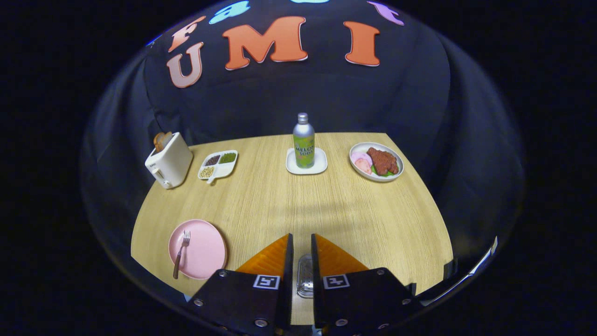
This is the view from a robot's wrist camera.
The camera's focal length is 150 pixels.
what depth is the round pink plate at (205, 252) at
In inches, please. 11 inches
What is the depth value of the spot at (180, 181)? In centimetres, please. 47 centimetres
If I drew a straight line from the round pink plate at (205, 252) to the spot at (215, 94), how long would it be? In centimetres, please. 77 centimetres
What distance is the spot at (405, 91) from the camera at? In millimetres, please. 484 millimetres
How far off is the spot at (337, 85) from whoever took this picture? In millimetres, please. 527 millimetres
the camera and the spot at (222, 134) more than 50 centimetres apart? yes
